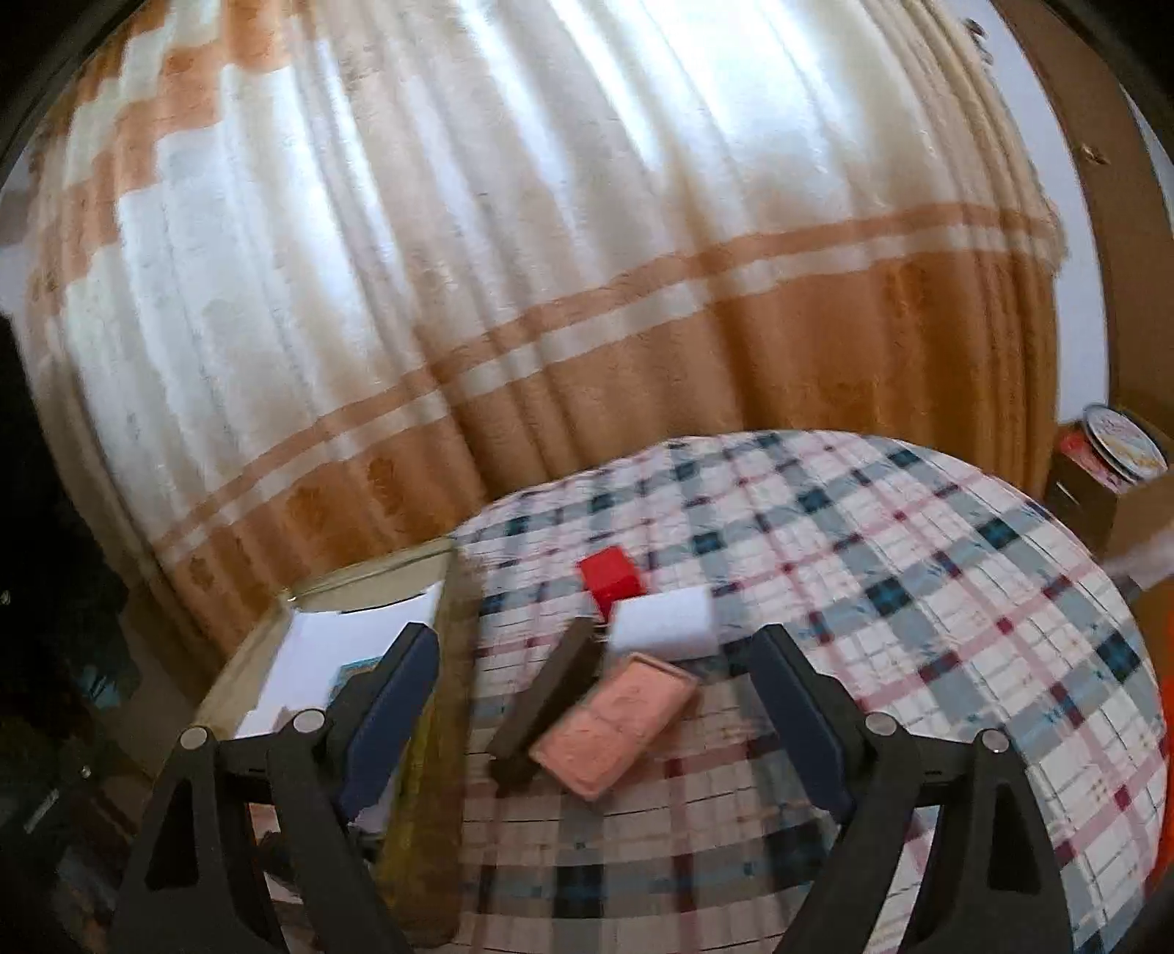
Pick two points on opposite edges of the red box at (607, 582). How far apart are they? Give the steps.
Real size ≈ 3.0 cm
Edges: (591, 592), (636, 567)
Apparent size = √((636 − 591)² + (592 − 567)²) = 51 px
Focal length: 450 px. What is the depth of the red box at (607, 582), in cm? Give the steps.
Distance from the camera = focal length × real size / apparent size = 450 × 3.0 / 51 = 26.5 cm
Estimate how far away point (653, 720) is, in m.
0.17
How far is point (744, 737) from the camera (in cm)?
16.6
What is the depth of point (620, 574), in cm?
25.4
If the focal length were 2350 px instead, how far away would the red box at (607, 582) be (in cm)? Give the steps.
Distance from the camera = focal length × real size / apparent size = 2350 × 3.0 / 51 = 138.2 cm
